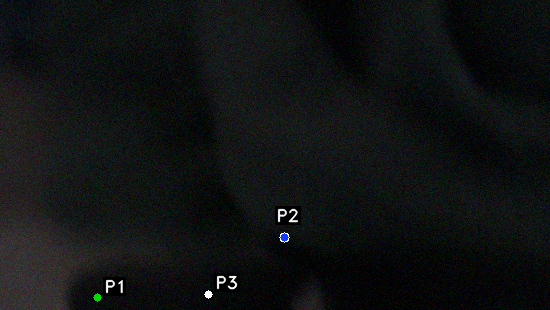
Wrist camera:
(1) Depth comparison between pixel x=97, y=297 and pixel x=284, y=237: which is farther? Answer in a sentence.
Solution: Pixel x=284, y=237 is deeper.
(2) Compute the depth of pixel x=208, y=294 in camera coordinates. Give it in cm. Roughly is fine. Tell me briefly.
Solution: Around 3 centimetres.
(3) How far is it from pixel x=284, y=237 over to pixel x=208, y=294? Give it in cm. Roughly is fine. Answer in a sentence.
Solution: The distance is about 4 centimetres.
